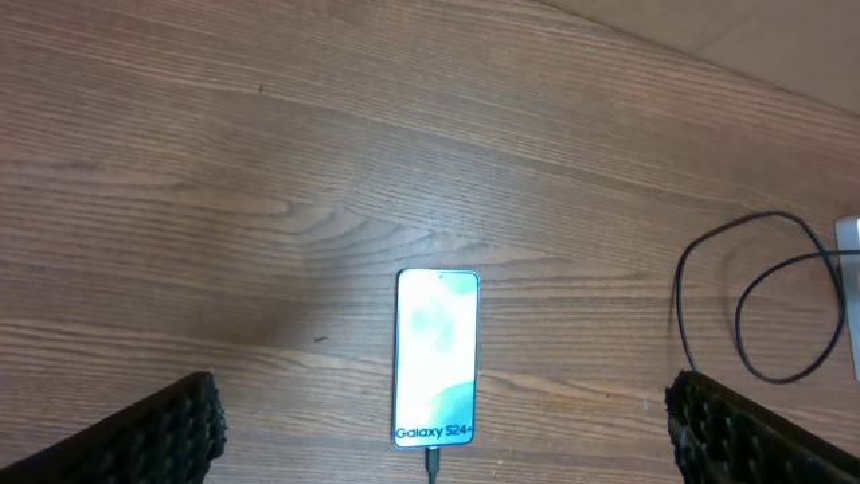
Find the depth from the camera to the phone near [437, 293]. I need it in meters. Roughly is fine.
The depth is 0.39 m.

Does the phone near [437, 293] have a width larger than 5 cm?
yep

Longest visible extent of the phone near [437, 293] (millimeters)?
I make the phone near [437, 293] about 155 mm.

